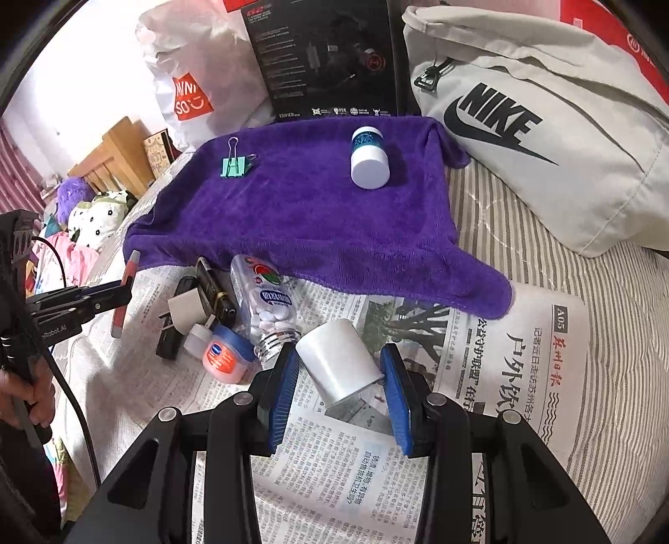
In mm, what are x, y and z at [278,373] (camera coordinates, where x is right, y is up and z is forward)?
(-23, -33, 90)

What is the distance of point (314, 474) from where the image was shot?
12.3cm

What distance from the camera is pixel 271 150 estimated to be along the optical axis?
306mm

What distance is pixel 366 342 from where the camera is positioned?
6.45 inches

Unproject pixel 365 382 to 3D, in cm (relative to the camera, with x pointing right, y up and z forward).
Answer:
(1.0, -3.9, 9.7)

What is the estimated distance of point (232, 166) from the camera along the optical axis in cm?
28.6

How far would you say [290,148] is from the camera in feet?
0.98

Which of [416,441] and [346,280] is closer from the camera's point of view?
[416,441]

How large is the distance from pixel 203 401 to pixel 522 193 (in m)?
0.33

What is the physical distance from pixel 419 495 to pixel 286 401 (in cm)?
10.3

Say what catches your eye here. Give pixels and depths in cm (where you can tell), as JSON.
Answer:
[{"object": "white cylinder", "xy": [339, 360], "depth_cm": 10.1}, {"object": "clear pill bottle", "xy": [268, 301]}, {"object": "Vaseline jar", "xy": [228, 353], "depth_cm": 15.5}, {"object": "white charger plug", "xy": [184, 311], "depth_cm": 17.0}]

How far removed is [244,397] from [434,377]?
11.5cm

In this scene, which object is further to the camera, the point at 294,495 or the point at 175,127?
the point at 175,127

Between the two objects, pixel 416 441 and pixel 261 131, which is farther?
pixel 261 131

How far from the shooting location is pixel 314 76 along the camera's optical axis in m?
0.28

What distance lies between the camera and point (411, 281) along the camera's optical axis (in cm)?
16.1

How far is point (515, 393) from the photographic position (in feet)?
0.41

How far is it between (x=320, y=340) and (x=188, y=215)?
0.27 metres
